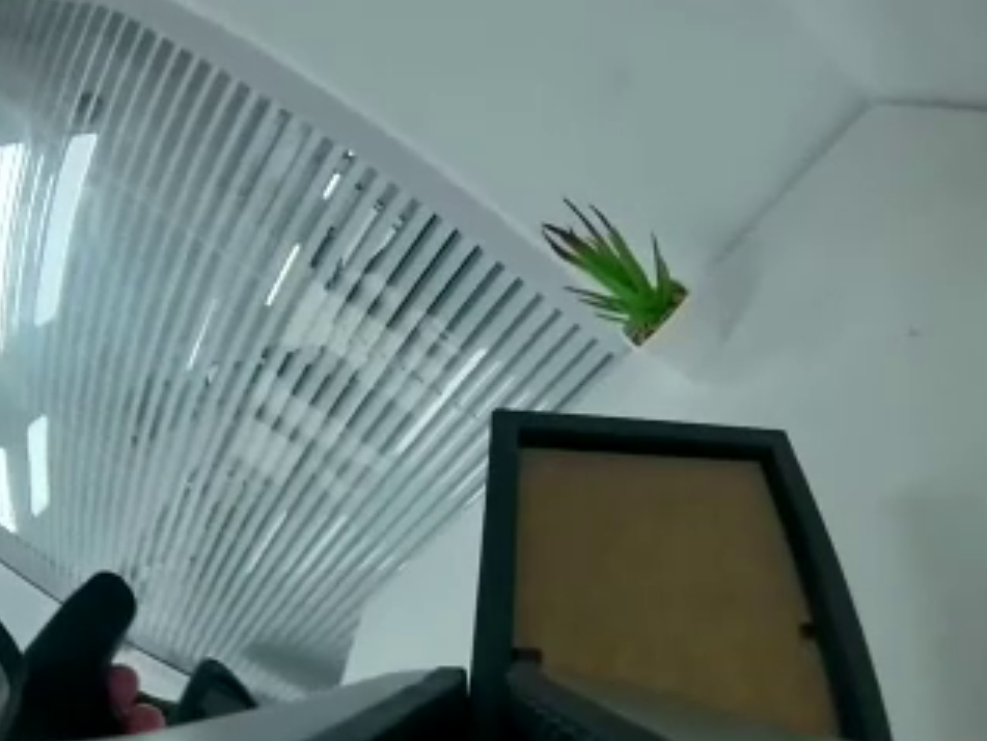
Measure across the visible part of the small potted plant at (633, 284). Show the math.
Actual span ≈ 9.2 cm
Endpoints: (567, 225), (671, 318)
Span in pixels = √((671 − 567)² + (318 − 225)²) = 140 px
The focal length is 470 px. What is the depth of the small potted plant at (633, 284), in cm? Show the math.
Depth = focal length × actual span / span in pixels = 470 × 9.2 / 140 = 30.9 cm
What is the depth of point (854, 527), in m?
0.164
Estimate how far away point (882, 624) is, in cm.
13.4
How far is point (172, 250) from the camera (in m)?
0.398
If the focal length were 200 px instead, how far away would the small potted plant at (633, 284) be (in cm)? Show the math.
Depth = focal length × actual span / span in pixels = 200 × 9.2 / 140 = 13.1 cm
